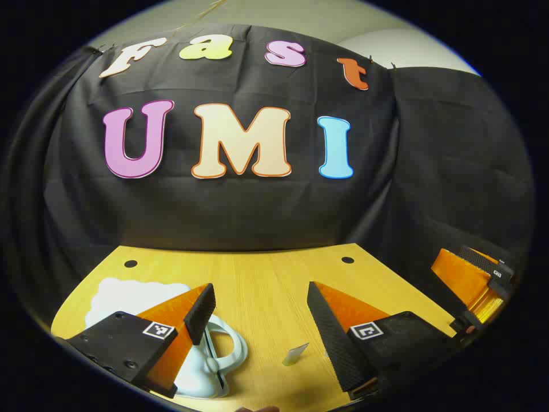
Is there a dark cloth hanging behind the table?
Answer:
Yes, a black cloth hangs behind the table.
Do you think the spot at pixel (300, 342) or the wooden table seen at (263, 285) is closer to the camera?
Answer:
spot at pixel (300, 342)
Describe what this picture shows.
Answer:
A fisheye view shows black and orange gripper jaws over a wooden table with a pale handled object on it, in front of a black curtain bearing colourful letters that spell "Fast UMI".
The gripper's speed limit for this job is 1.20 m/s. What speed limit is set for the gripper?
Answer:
1.20 m/s
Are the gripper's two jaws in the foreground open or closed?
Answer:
The two jaws are open, with a gap between them.
